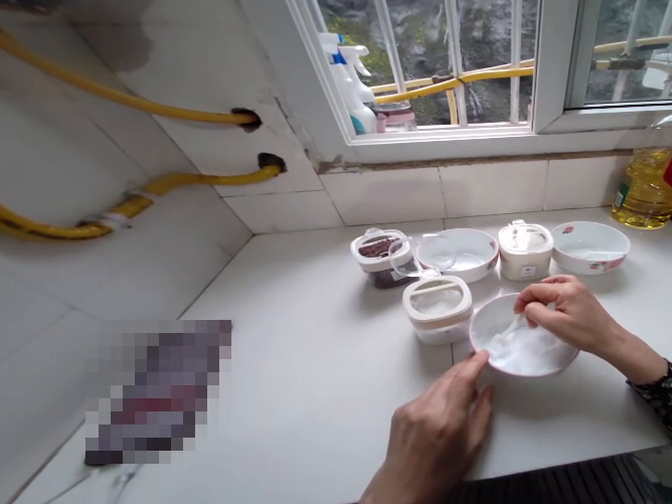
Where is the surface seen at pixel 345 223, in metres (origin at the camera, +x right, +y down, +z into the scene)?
(0.014, -0.072, 0.683)

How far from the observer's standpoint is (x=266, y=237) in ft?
2.442

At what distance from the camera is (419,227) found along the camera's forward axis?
64.3 centimetres

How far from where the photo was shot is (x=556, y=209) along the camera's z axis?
0.526m

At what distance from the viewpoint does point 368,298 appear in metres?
0.500

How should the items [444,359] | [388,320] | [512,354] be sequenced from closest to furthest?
[512,354], [444,359], [388,320]

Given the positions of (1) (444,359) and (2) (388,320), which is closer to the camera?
(1) (444,359)

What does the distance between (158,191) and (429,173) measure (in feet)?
1.180

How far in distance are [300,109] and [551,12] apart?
0.402m

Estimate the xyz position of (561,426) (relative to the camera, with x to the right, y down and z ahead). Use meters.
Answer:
(0.199, 0.228, 0.269)

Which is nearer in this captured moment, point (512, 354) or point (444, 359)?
point (512, 354)

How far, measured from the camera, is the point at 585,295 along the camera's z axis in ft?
0.789

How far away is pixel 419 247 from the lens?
48.2cm

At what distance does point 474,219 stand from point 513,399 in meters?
0.410

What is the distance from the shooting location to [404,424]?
0.289 m

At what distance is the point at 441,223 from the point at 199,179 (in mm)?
381

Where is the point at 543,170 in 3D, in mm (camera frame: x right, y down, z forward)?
(335, -190, 467)

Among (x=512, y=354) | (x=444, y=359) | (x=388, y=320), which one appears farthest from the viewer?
(x=388, y=320)

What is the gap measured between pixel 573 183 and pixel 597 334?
0.420 metres

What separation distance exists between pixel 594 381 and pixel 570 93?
566 mm

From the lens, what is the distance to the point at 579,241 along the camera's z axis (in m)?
0.404

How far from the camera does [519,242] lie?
0.372 m
